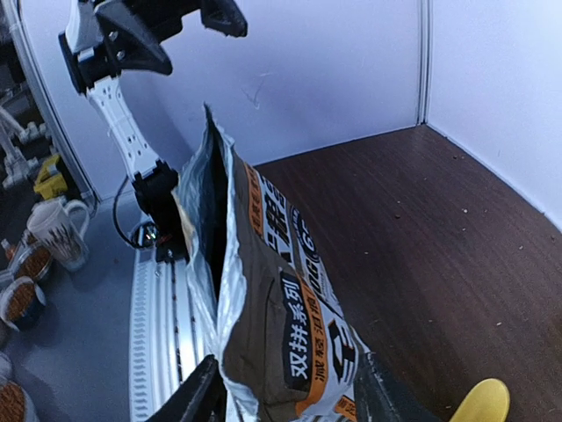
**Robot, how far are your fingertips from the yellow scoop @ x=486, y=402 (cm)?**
The gap is 31.1 cm.

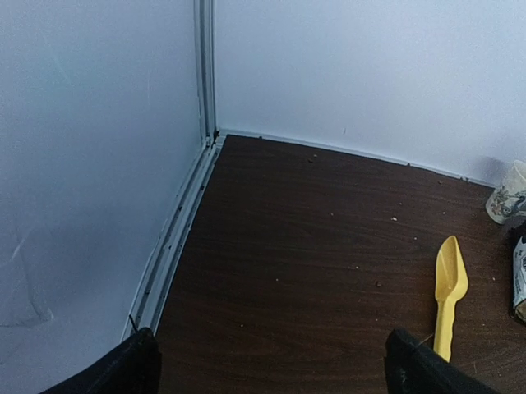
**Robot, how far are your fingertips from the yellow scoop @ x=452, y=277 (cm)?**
The gap is 39.8 cm.

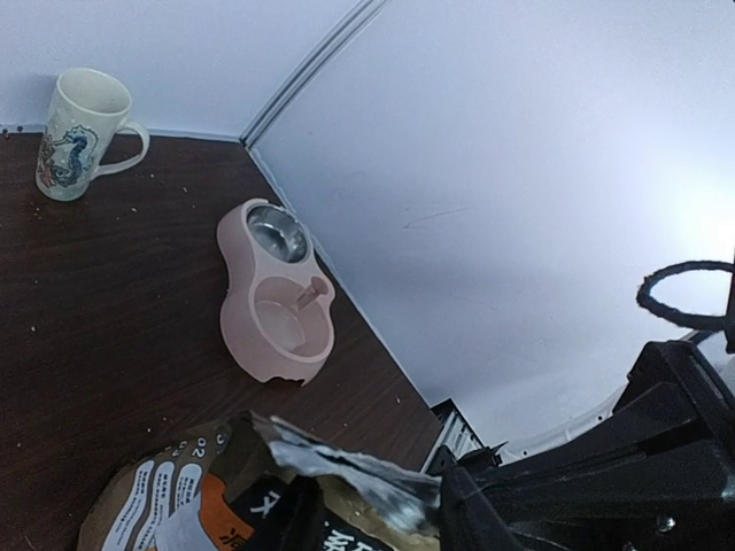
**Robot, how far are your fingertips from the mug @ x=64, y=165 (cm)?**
The gap is 44.9 cm.

